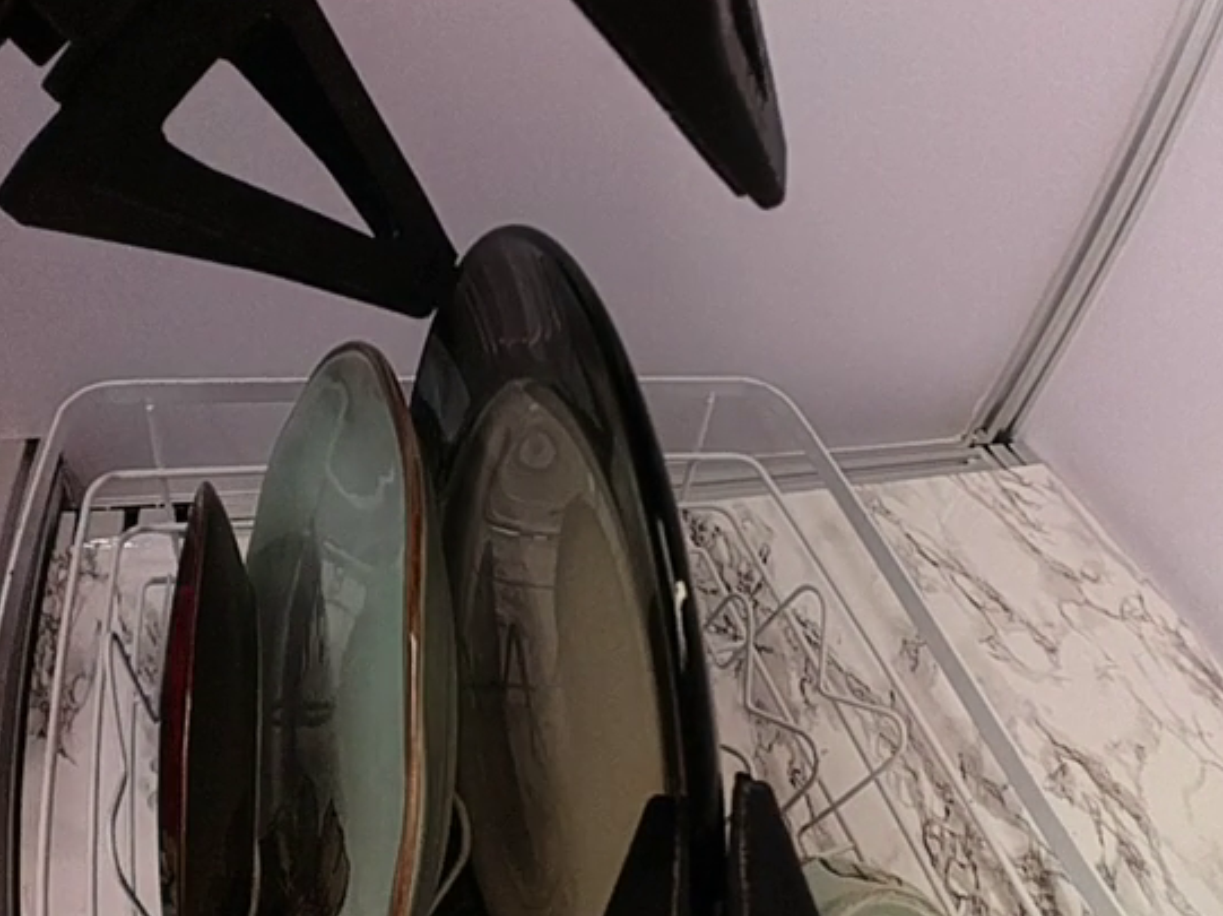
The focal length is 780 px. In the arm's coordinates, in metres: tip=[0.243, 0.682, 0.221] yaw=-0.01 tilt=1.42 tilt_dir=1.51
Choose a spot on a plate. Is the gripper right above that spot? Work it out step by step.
Plate: pixel (588, 720)
Spot straight below the gripper: (689, 825)
Gap right in the image ≈ -0.011 m
Gap up in the image ≈ 0.026 m
Image right, in the arm's axes = (cos(yaw), sin(yaw)) = (cos(-0.01), sin(-0.01)) = (1.000, -0.010)
Image up, in the arm's axes = (-sin(yaw), cos(yaw)) = (0.010, 1.000)
Move = gap right × image right + gap up × image up = -0.011 × (1.000, -0.010) + 0.026 × (0.010, 1.000) = (-0.011, 0.026) m
Goal = tip + move = (0.243, 0.682) + (-0.011, 0.026) = (0.232, 0.708) m
Distance to move = √((-0.011)² + 0.026²) = 0.028 m
Lined up (within 0.02 m)? 0.028 ≥ 0.02, so no
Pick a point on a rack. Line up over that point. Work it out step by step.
Rack: pixel (794, 652)
Spot straight below the gripper: (689, 825)
Gap right in the image ≈ 0.116 m
Gap up in the image ≈ 0.204 m
Image right, in the arm's axes = (cos(yaw), sin(yaw)) = (cos(-0.01), sin(-0.01)) = (1.000, -0.010)
Image up, in the arm's axes = (-sin(yaw), cos(yaw)) = (0.010, 1.000)
Move = gap right × image right + gap up × image up = 0.116 × (1.000, -0.010) + 0.204 × (0.010, 1.000) = (0.118, 0.203) m
Goal = tip + move = (0.243, 0.682) + (0.118, 0.203) = (0.361, 0.885) m
Distance to move = √(0.118² + 0.203²) = 0.235 m
Lined up before moving (within 0.02 m)? 0.235 ≥ 0.02, so no
